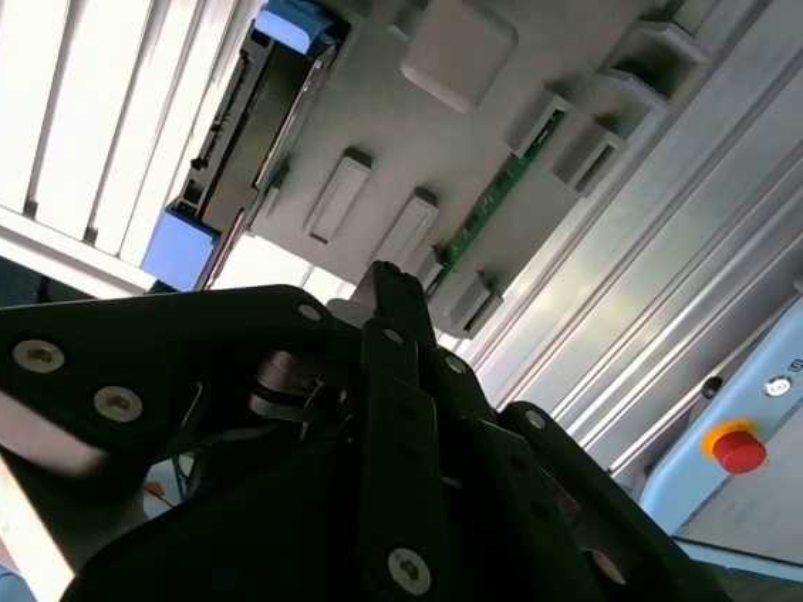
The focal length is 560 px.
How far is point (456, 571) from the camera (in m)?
0.078
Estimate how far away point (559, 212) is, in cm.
34.2
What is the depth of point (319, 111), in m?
0.312
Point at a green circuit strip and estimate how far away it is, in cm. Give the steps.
Position in the image: (513, 169)
Endpoints: (442, 265), (559, 109)
Size in pixels = sqrt((559 - 442)**2 + (265 - 109)**2) = 195 px
Actual size ~ 10.5 cm
Depth = focal length * actual size / size in pixels = 560 * 10.5 / 195 = 30.2 cm
